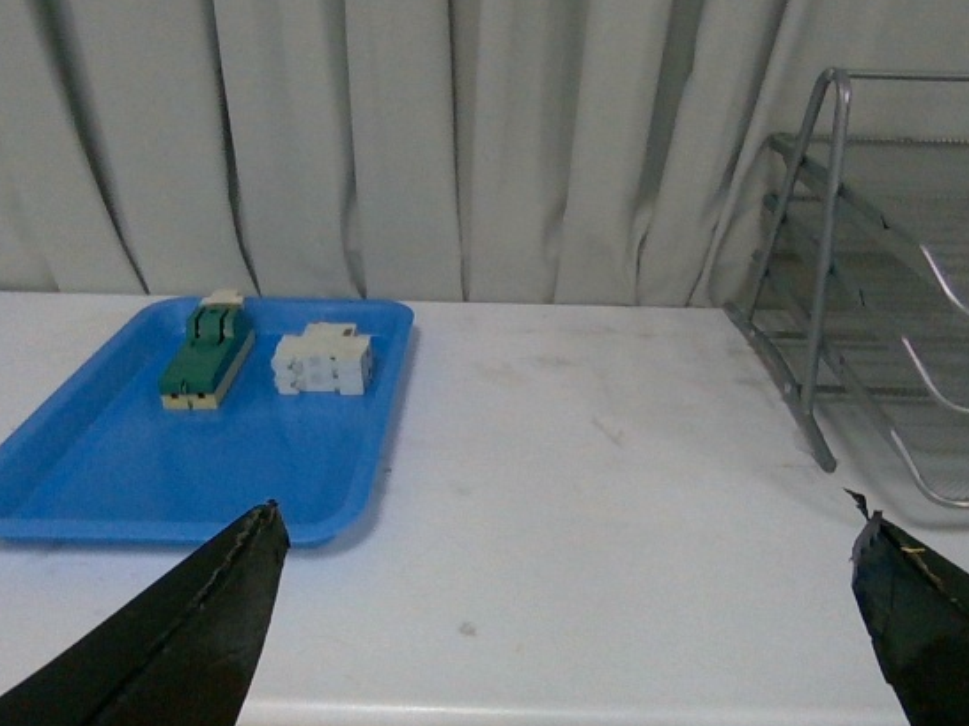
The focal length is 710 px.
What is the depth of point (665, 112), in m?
0.645
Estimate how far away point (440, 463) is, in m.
0.523
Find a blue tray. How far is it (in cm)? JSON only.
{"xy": [89, 459], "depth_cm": 52.3}
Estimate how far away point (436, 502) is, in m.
0.487
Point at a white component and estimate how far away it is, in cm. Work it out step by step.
Pixel: (325, 358)
Opposite edges: (271, 359), (371, 359)
Span in pixels = 371 - 271 = 100 px
Actual span ≈ 8.2 cm
Depth = focal length · actual span / span in pixels = 710 · 8.2 / 100 = 58.2 cm
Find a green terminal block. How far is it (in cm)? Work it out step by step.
Pixel: (208, 358)
Opposite edges: (182, 344), (238, 370)
Span in pixels = √((238 - 182)² + (370 - 344)²) = 62 px
Actual span ≈ 5.3 cm
Depth = focal length · actual span / span in pixels = 710 · 5.3 / 62 = 60.7 cm
